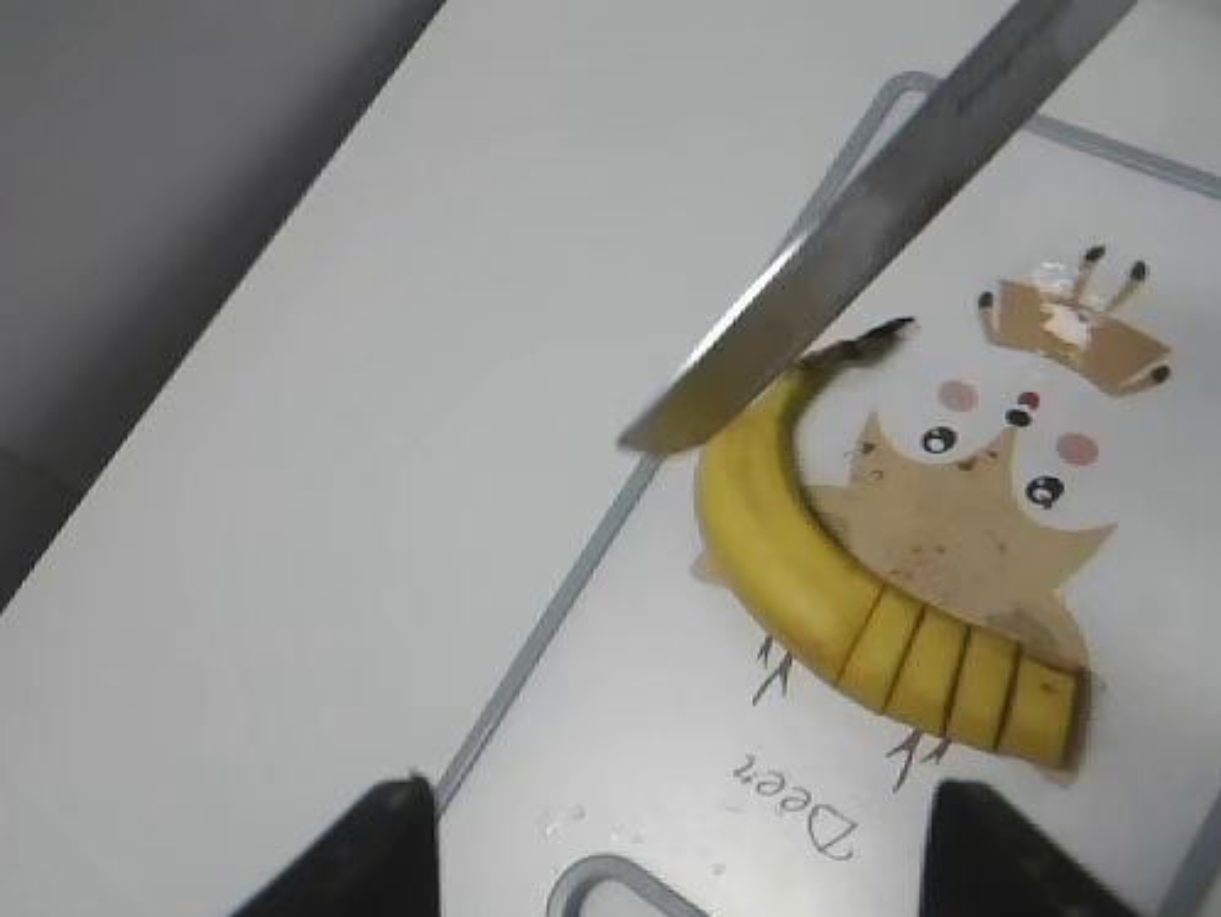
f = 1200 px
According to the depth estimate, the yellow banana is 36.6 cm from the camera.
